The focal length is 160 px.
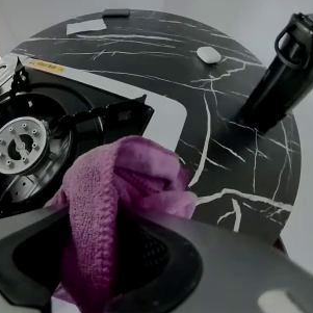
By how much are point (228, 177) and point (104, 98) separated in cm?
20.6

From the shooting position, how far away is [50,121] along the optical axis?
13.2 centimetres

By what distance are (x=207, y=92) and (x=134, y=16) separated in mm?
417

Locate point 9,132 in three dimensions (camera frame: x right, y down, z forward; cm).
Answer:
(-15.3, -2.1, 11.6)

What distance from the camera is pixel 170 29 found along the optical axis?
1.371 feet

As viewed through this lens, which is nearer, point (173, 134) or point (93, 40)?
point (173, 134)

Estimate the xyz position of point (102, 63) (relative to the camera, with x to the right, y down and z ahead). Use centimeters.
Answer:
(-10.9, -20.7, 29.7)

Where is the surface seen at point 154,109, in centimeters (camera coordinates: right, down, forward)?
(-0.1, -4.7, 16.0)

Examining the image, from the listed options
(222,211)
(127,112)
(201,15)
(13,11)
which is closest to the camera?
(127,112)

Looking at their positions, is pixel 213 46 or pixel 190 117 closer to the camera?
pixel 190 117

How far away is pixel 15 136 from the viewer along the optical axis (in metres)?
0.119

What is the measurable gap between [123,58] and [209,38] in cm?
30.2

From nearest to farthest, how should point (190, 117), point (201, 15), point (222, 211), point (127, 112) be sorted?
point (127, 112) < point (222, 211) < point (190, 117) < point (201, 15)

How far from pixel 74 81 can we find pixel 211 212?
24.6 cm

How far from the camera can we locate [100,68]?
290mm

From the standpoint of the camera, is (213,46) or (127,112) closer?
(127,112)

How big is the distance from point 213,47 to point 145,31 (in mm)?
206

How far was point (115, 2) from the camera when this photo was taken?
0.626 metres

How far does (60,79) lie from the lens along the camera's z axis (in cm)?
15.6

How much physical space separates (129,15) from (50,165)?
616mm

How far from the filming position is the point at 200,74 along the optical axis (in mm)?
334

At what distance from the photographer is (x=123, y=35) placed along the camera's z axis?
1.196 feet

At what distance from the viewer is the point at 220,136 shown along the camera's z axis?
0.272m
